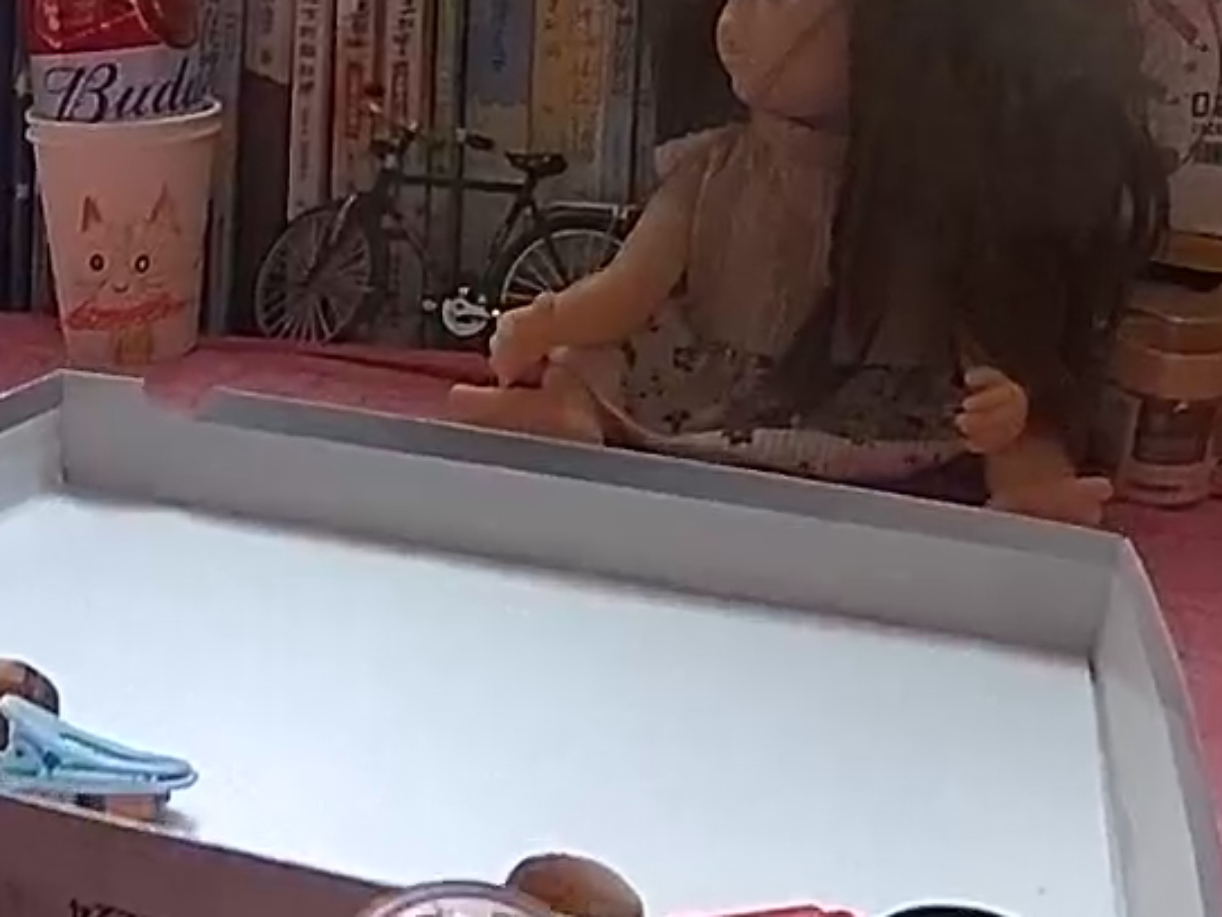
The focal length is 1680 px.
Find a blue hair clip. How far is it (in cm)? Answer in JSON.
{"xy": [111, 763], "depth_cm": 30.0}
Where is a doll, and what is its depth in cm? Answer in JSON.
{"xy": [897, 225], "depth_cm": 50.3}
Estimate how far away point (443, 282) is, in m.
0.671
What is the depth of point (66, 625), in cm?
38.4
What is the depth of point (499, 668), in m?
0.378
